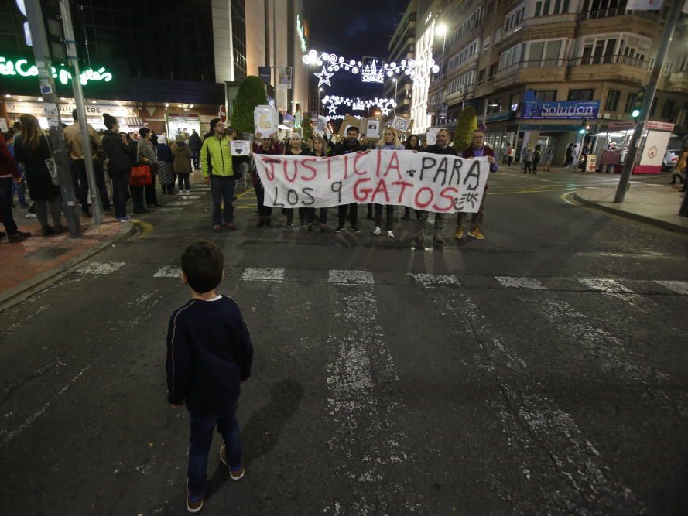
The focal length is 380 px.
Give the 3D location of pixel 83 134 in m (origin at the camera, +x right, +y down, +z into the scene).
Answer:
(-5.21, -2.46, 7.36)

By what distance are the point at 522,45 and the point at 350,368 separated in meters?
41.7

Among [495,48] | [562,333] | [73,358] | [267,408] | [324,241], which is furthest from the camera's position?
[495,48]

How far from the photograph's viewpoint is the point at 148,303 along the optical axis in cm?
440

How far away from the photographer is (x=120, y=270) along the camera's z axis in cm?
544

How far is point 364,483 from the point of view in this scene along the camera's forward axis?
2.19 m

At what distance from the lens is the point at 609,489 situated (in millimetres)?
2224

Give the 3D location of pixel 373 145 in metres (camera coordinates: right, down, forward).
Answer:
(0.89, -3.46, 11.75)

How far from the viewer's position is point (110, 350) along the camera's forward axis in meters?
3.41

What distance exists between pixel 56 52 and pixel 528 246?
29.9 ft

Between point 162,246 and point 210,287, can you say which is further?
point 162,246

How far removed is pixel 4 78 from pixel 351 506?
32.2m

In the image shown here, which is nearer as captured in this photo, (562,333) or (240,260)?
(562,333)

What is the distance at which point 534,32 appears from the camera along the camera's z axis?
3488 centimetres

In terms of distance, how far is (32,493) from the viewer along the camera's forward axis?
2033 millimetres

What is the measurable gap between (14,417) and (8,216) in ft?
17.5

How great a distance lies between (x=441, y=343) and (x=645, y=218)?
952 centimetres

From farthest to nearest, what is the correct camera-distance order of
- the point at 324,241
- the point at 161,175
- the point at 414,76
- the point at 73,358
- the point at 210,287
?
the point at 414,76 > the point at 161,175 > the point at 324,241 > the point at 73,358 > the point at 210,287

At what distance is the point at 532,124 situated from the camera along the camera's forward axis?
35.2 metres

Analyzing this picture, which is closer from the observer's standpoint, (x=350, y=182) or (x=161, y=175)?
(x=350, y=182)

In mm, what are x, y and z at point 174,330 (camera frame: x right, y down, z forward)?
(-845, 362, 1849)

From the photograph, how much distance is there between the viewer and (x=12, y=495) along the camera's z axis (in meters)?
2.02

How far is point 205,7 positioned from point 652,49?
39.3 metres
